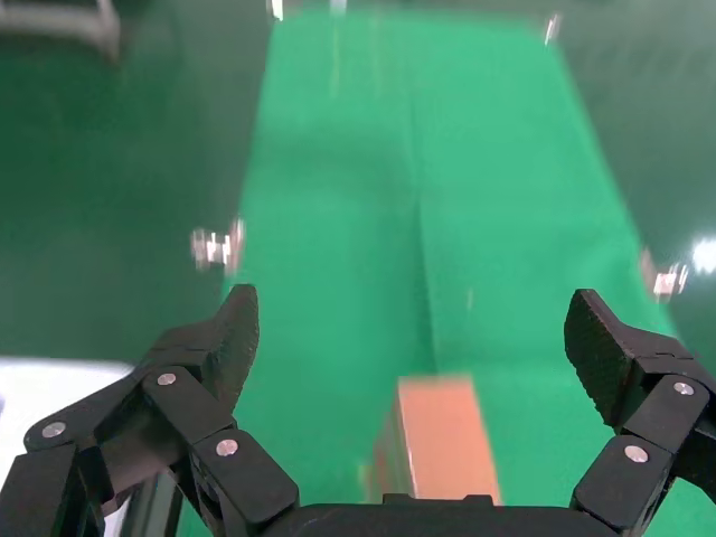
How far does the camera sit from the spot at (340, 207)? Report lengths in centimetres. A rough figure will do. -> Approx. 69 centimetres.
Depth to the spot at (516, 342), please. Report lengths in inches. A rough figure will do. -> Approx. 22 inches.
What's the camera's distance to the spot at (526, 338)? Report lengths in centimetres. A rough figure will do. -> Approx. 56 centimetres.
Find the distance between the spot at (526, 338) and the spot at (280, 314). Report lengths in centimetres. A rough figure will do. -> Approx. 29 centimetres.
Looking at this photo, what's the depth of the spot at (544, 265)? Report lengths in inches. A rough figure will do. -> Approx. 24 inches.
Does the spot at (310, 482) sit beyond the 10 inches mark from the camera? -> Yes.
